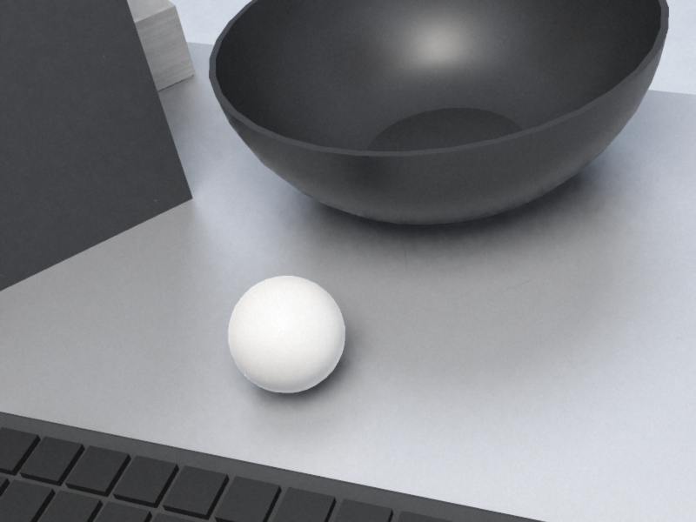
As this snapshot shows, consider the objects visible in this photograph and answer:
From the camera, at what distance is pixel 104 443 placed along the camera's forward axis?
33.6 centimetres

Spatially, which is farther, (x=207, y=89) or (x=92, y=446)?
(x=207, y=89)

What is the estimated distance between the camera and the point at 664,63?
2223mm

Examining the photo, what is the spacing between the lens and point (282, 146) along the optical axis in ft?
1.187

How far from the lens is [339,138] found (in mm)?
471

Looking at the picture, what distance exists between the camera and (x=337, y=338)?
0.342 m

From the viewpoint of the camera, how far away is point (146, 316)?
406 mm

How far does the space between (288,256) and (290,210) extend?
0.110 feet

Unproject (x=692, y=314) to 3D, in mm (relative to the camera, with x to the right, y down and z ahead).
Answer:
(128, 20, 356)

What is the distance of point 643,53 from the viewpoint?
40.8cm

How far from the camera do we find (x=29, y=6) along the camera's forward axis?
14.94 inches

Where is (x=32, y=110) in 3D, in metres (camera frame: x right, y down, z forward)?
(-0.132, -0.063, 0.401)

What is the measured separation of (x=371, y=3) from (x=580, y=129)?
7.21 inches

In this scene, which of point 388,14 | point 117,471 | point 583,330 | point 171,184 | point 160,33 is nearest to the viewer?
point 117,471

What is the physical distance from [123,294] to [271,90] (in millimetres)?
121

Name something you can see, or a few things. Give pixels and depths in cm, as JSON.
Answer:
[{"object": "ball", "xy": [286, 334], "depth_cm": 33.1}]

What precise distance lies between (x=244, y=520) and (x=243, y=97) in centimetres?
20.9

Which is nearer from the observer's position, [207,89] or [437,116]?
[437,116]
